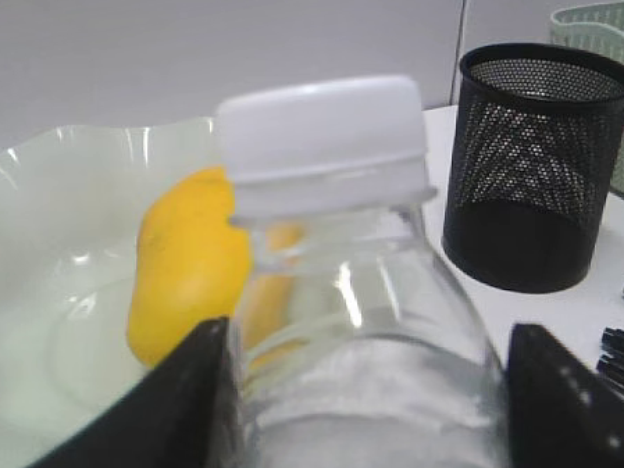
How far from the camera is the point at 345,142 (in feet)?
0.329

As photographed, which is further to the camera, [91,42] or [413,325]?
[91,42]

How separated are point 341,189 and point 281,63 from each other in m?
0.369

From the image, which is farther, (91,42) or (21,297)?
(91,42)

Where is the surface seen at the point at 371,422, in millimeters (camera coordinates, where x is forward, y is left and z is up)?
(94, -8, -25)

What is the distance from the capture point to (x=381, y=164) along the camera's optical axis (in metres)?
0.101

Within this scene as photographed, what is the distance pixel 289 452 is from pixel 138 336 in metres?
0.171

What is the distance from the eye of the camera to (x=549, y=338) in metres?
0.109

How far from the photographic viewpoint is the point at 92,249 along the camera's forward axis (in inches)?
13.41

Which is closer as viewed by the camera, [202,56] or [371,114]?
[371,114]

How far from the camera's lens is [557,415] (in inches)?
3.58

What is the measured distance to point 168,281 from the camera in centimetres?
26.0

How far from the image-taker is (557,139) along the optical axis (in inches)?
11.10

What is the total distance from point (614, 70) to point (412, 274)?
26.2 cm

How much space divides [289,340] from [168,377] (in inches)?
0.68

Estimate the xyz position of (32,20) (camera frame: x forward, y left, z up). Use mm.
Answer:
(375, 150, 116)

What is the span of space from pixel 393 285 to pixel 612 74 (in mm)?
264

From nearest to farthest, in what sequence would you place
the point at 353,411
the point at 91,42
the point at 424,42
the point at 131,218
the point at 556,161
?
the point at 353,411 → the point at 556,161 → the point at 131,218 → the point at 91,42 → the point at 424,42

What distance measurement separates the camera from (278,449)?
3.81 inches

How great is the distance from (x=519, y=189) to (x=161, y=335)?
16.3 cm

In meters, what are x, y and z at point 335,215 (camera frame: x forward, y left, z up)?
(0.102, -0.004, 0.003)

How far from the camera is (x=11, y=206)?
32.1 cm

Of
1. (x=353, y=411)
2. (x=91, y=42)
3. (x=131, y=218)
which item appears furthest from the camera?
(x=91, y=42)
